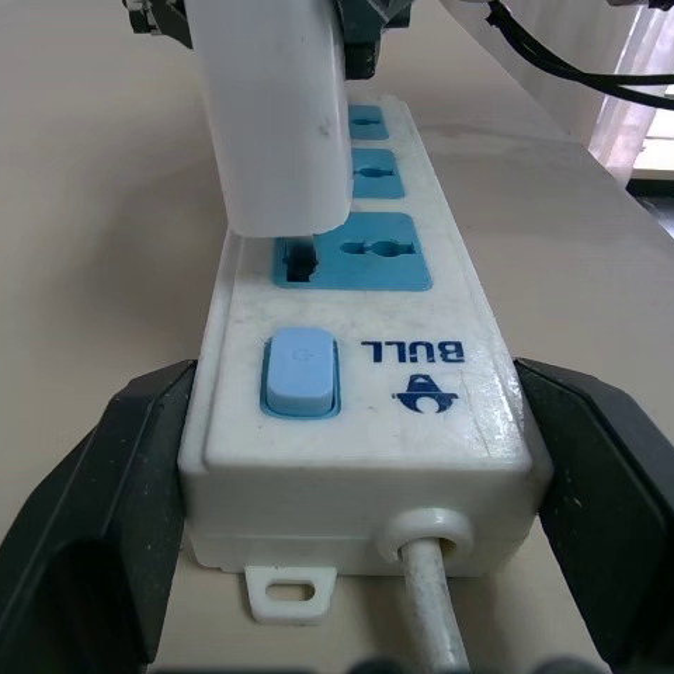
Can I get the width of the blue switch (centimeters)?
1.2 cm

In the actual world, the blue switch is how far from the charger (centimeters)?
4.0 cm

